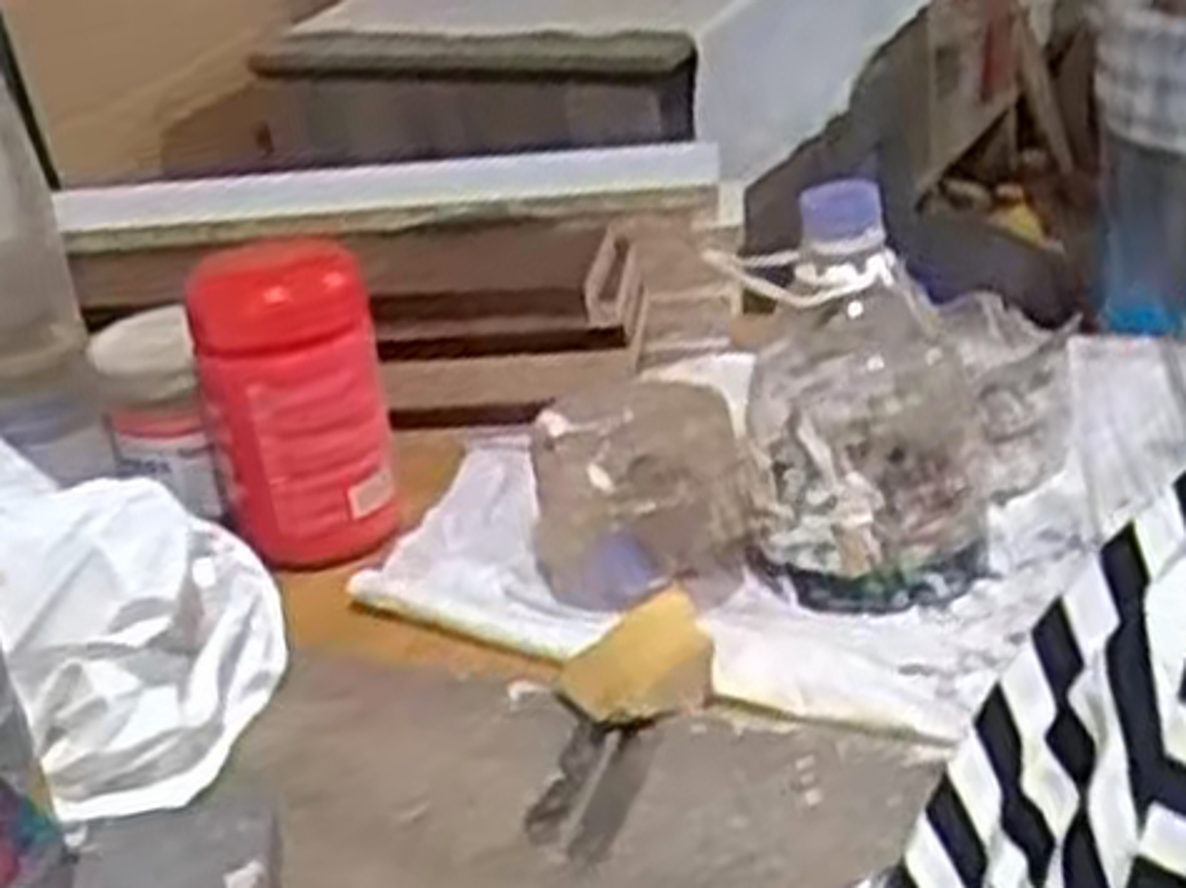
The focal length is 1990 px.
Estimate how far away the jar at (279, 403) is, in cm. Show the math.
Opposite edges: (265, 242), (328, 569)
Actual size ≈ 15.9 cm
Apparent size = √((328 − 265)² + (569 − 242)²) = 333 px
Depth = focal length × actual size / apparent size = 1990 × 15.9 / 333 = 95.0 cm
